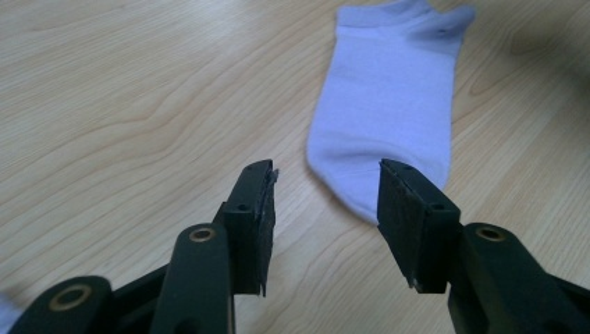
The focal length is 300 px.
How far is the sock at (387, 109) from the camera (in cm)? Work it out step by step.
Actual span ≈ 8.1 cm
Edges: (320, 98), (449, 119)
Apparent span = √((449 − 320)² + (119 − 98)²) = 131 px
Distance from the camera = focal length × actual span / apparent span = 300 × 8.1 / 131 = 18.5 cm
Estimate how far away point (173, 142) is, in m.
0.168
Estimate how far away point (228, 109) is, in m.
0.180
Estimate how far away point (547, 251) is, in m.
0.153
